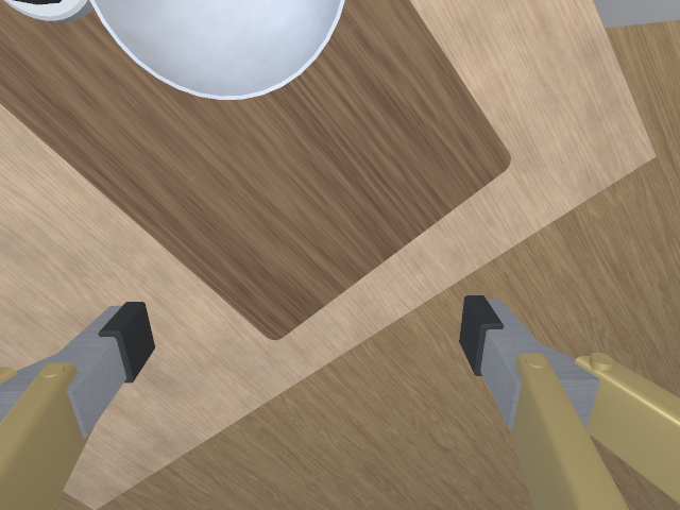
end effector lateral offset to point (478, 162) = 15.7 cm right
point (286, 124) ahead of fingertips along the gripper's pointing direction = 31.5 cm
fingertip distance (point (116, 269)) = 41.1 cm
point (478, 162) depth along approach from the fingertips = 32.2 cm
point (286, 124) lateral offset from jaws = 3.8 cm left
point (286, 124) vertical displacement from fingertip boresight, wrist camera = 2.3 cm up
